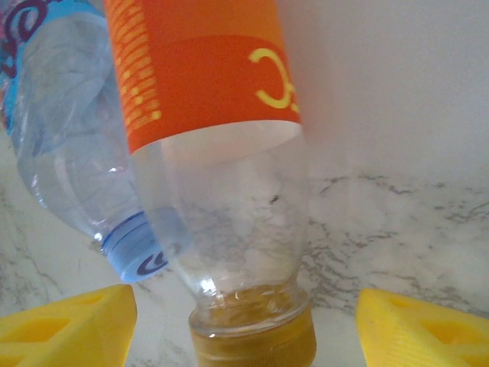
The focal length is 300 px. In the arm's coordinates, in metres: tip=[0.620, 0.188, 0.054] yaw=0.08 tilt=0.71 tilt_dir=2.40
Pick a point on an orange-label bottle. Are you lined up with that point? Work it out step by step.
Orange-label bottle: pixel (201, 64)
Going straight down, the gripper lands at: (246, 302)
Offset right in the picture ≈ -0.002 m
Offset up in the picture ≈ 0.067 m
Picture right, in the arm's axes = (cos(yaw), sin(yaw)) = (cos(0.08), sin(0.08)) = (0.997, 0.080)
Picture up, in the arm's axes = (-sin(yaw), cos(yaw)) = (-0.080, 0.997)
Move = offset right × picture right + offset up × picture up = -0.002 × (0.997, 0.080) + 0.067 × (-0.080, 0.997) = (-0.007, 0.067) m
Target = tip + move = (0.620, 0.188) + (-0.007, 0.067) = (0.613, 0.255) m
Length of the move = √((-0.007)² + 0.067²) = 0.067 m
Lined up (within 0.02 m)? 0.067 ≥ 0.02, so no
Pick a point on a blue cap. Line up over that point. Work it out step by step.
Blue cap: pixel (131, 248)
Going straight down, the gripper lands at: (246, 302)
Offset right in the picture ≈ -0.043 m
Offset up in the picture ≈ 0.014 m
Picture right, in the arm's axes = (cos(yaw), sin(yaw)) = (cos(0.08), sin(0.08)) = (0.997, 0.080)
Picture up, in the arm's axes = (-sin(yaw), cos(yaw)) = (-0.080, 0.997)
Move = offset right × picture right + offset up × picture up = -0.043 × (0.997, 0.080) + 0.014 × (-0.080, 0.997) = (-0.044, 0.011) m
Target = tip + move = (0.620, 0.188) + (-0.044, 0.011) = (0.576, 0.199) m
Length of the move = √((-0.044)² + 0.011²) = 0.045 m
Already lined up (within 0.02 m)? 0.045 ≥ 0.02, so no
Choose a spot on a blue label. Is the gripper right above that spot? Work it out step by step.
Blue label: pixel (23, 17)
Going straight down, the gripper lands at: (246, 302)
Offset right in the picture ≈ -0.107 m
Offset up in the picture ≈ 0.116 m
Picture right, in the arm's axes = (cos(yaw), sin(yaw)) = (cos(0.08), sin(0.08)) = (0.997, 0.080)
Picture up, in the arm's axes = (-sin(yaw), cos(yaw)) = (-0.080, 0.997)
Move = offset right × picture right + offset up × picture up = -0.107 × (0.997, 0.080) + 0.116 × (-0.080, 0.997) = (-0.116, 0.107) m
Target = tip + move = (0.620, 0.188) + (-0.116, 0.107) = (0.504, 0.295) m
Length of the move = √((-0.116)² + 0.107²) = 0.158 m
Lined up (within 0.02 m)? 0.158 ≥ 0.02, so no
